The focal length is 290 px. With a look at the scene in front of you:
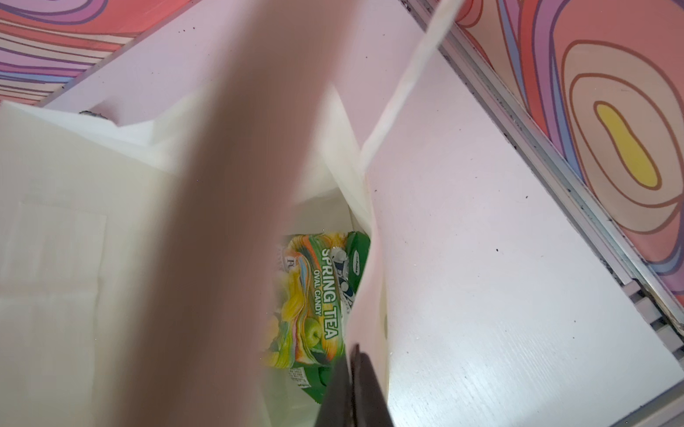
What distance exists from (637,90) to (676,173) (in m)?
0.08

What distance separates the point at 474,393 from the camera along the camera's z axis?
0.31m

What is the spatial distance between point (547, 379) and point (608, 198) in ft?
0.69

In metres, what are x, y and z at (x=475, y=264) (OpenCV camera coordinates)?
(0.150, 0.053, 0.328)

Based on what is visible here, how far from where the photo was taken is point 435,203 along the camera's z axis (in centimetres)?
34.6

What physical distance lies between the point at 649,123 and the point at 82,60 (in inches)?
29.61

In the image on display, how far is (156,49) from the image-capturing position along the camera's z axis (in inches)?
17.99

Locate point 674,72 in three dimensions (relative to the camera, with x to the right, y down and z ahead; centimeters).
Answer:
(25.2, -10.0, 21.3)

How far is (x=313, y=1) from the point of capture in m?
0.42

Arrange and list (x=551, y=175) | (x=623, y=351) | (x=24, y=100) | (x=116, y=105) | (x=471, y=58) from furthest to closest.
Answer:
1. (x=24, y=100)
2. (x=116, y=105)
3. (x=471, y=58)
4. (x=551, y=175)
5. (x=623, y=351)

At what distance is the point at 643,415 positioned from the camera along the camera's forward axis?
0.924 ft

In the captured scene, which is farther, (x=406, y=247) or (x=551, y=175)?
(x=551, y=175)

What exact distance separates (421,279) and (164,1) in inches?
21.97

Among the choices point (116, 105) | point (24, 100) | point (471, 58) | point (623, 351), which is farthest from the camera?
point (24, 100)

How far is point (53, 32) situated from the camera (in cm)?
43.4

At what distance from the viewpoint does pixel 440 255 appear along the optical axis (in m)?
0.34

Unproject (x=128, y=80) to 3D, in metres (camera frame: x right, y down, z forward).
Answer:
(-0.330, -0.194, 0.455)

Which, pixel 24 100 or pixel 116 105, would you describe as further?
pixel 24 100

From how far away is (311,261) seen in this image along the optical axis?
289 mm

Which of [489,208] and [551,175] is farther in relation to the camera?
[551,175]

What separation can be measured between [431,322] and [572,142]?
265 mm

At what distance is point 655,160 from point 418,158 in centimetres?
21.9

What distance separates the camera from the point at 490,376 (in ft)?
1.01
